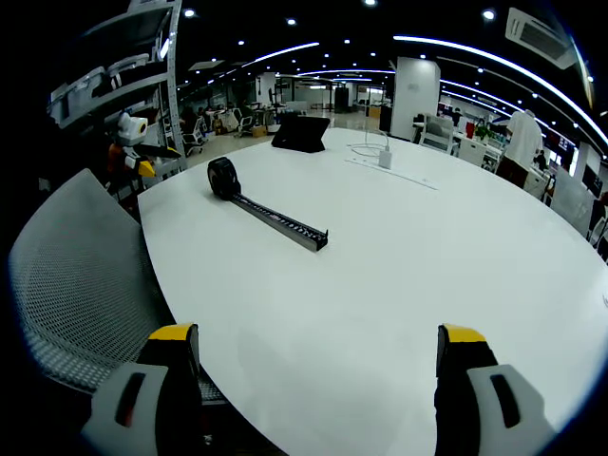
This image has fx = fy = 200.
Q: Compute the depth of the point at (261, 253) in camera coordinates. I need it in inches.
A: roughly 11.1 in
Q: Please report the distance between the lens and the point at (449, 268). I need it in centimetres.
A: roughly 24.6 cm
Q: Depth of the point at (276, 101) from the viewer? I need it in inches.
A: roughly 200.4 in
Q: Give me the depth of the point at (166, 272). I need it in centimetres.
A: roughly 24.6 cm
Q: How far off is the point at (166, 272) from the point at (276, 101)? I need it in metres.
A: roughly 6.365 m
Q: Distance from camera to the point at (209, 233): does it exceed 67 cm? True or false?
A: false
